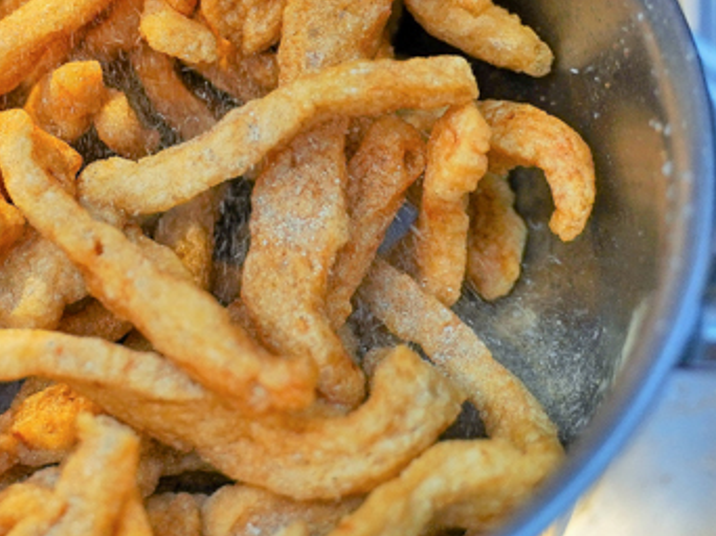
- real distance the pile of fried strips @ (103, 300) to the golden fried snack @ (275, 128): 43 millimeters
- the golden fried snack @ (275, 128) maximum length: 72 millimeters
